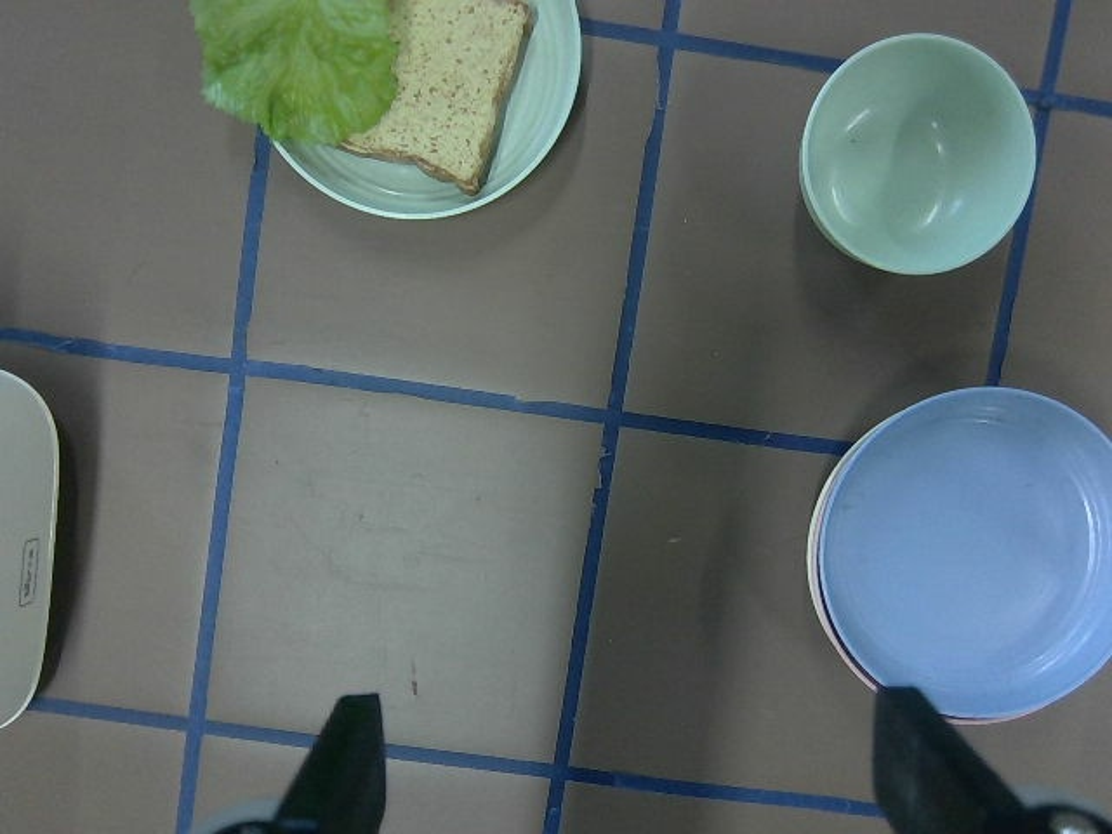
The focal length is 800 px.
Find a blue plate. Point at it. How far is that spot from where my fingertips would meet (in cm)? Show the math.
Where the fingertips would meet: at (622, 708), depth ≈ 16.0 cm
Blue plate: at (966, 565), depth ≈ 52.7 cm
Forward = object depth − fingertip depth = 52.7 − 16.0 = 36.7 cm
Right of the fingertips ≈ 25.3 cm
Down from the fingertips ≈ 4.0 cm
Distance = √(forward² + right² + down²) = √(36.7² + 25.3² + 4.0²) = 44.8 cm
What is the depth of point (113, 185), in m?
0.508
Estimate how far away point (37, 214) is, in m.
0.508
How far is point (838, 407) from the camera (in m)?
0.525
